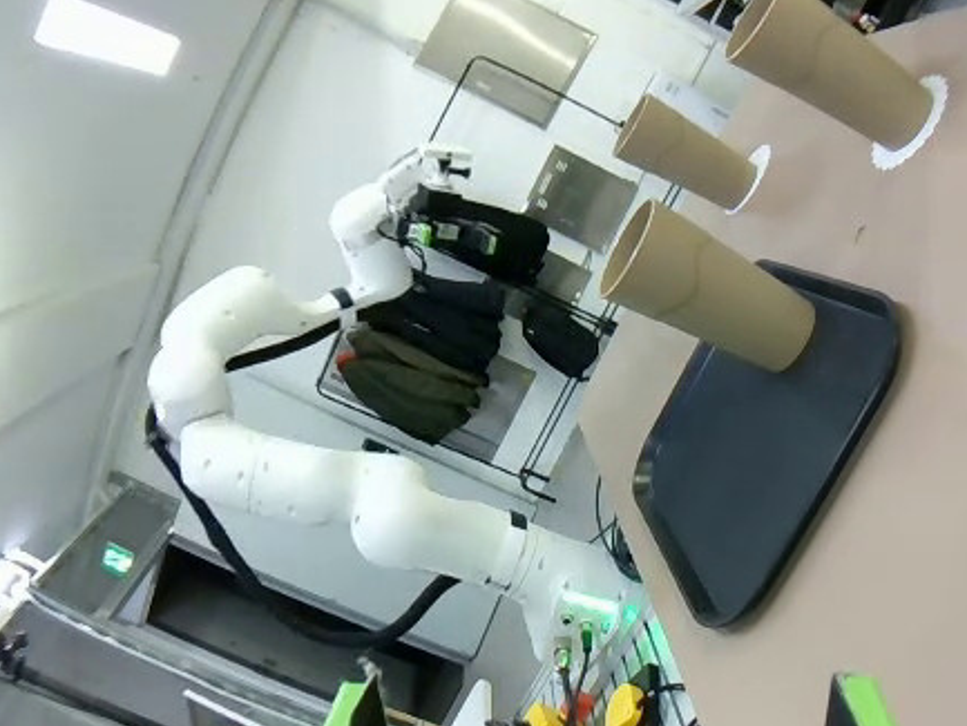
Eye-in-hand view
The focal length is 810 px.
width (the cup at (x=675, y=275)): 7 cm
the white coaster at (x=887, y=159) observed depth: 61 cm
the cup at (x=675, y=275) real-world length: 17 cm
